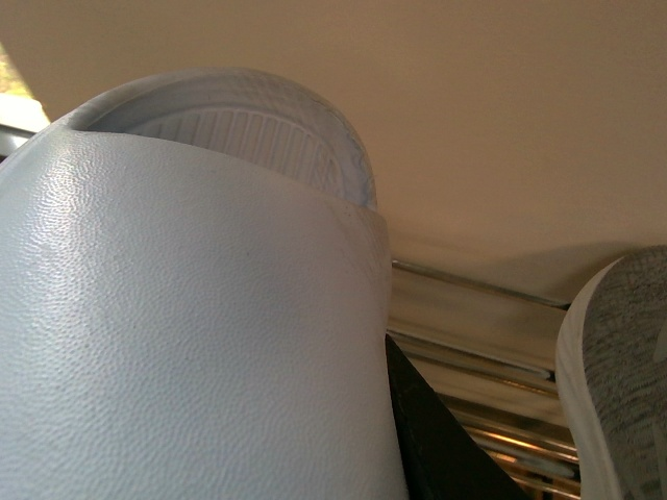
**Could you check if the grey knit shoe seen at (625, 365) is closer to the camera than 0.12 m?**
no

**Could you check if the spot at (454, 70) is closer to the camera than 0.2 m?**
no

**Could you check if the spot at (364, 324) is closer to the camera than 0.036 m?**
no

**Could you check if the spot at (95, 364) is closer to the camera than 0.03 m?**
no

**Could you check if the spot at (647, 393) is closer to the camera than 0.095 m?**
no

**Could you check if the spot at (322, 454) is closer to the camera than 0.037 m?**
no

